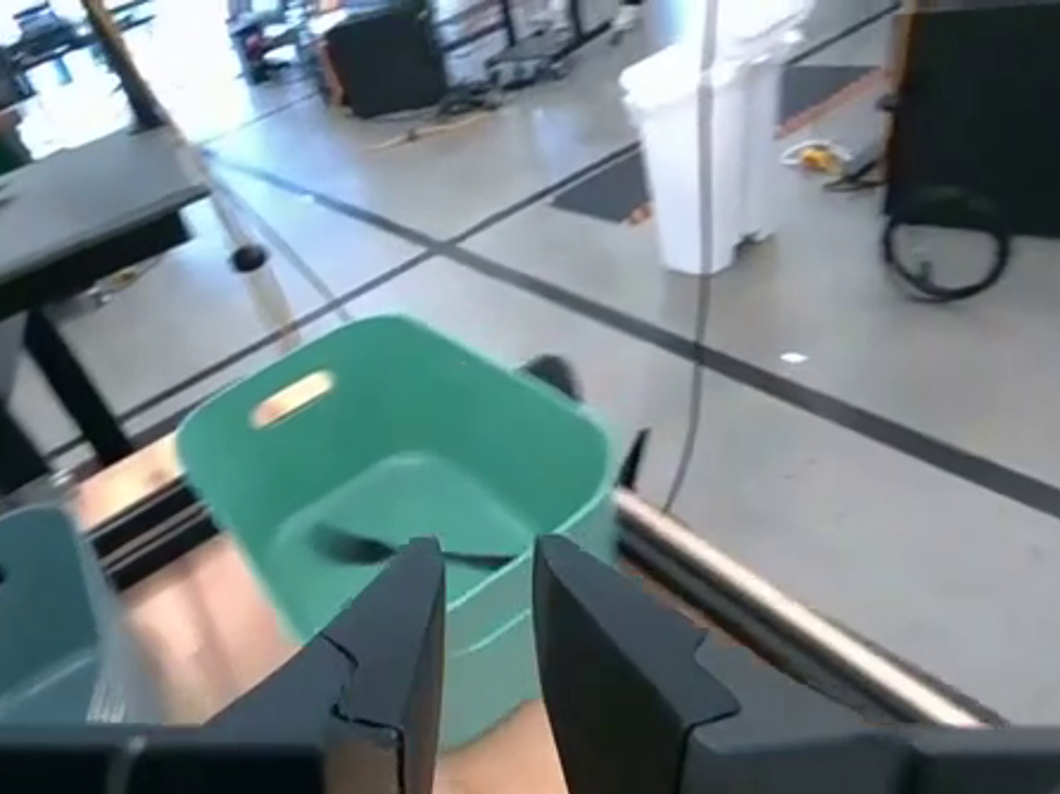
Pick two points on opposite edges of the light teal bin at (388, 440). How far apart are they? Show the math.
True span ≈ 21.2 cm
Edges: (300, 639), (503, 369)
Apparent span = √((503 − 300)² + (639 − 369)²) = 338 px
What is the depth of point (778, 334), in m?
1.966
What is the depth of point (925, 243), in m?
2.064
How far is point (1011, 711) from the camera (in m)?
1.118
